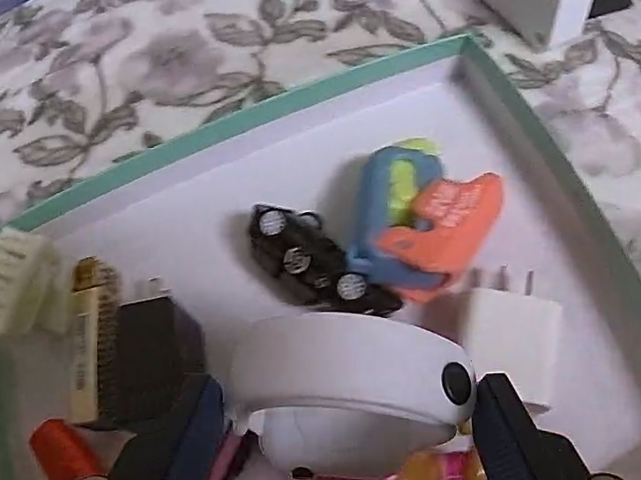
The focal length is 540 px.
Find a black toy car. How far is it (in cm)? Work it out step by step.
Pixel: (293, 247)
Endpoints: (293, 290), (339, 246)
Apparent span = sqrt((339 - 293)**2 + (290 - 246)**2) = 64 px
Physical span ~ 2.6 cm
Distance from the camera = focal length * physical span / apparent span = 540 * 2.6 / 64 = 21.9 cm
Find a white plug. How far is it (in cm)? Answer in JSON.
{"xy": [509, 331], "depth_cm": 19.3}
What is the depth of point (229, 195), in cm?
26.7
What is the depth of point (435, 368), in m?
0.115
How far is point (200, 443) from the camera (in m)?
0.098
